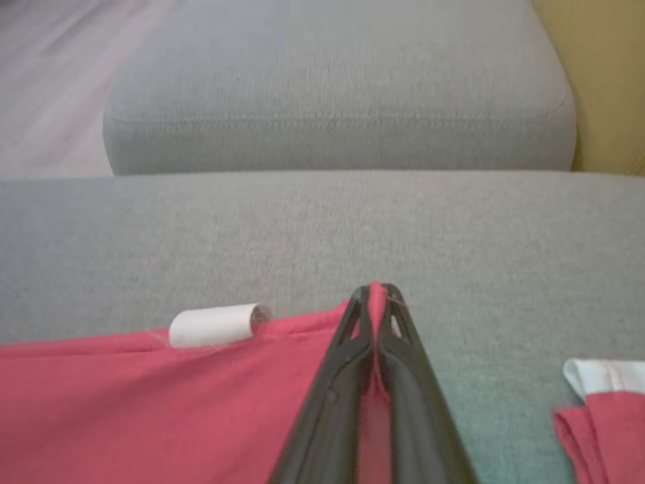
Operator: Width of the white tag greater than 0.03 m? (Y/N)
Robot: N
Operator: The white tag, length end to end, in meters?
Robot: I'd guess 0.043 m.
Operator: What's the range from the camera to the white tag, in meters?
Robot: It's roughly 0.145 m from the lens.
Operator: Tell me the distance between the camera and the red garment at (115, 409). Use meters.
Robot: Looks like 0.131 m.
